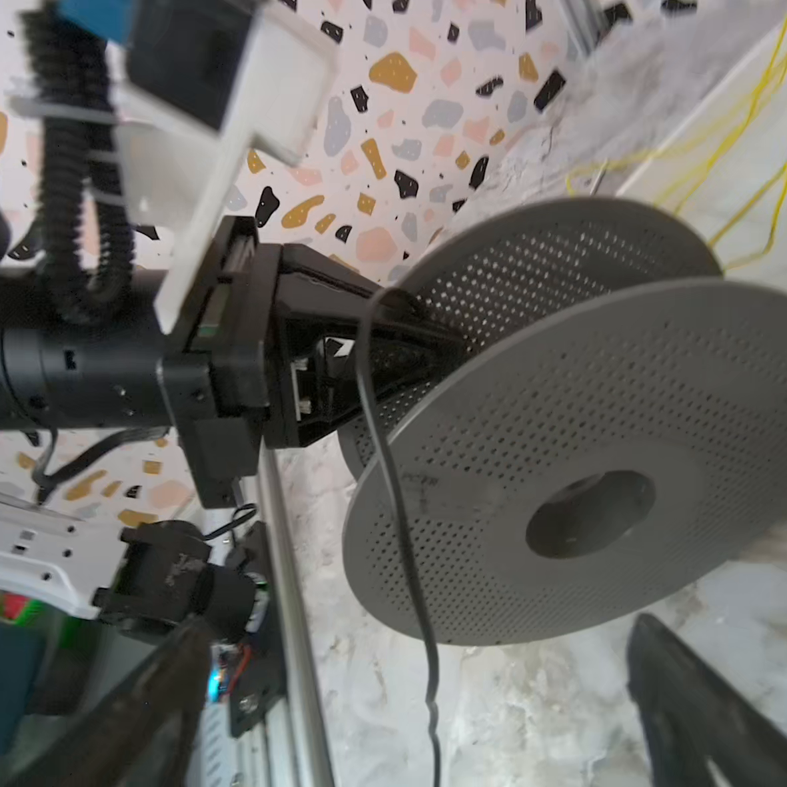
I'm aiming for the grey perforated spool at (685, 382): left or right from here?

right

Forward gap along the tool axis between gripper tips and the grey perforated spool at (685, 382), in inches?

2.4

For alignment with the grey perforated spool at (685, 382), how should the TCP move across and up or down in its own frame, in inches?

right 3.3 and up 1.0

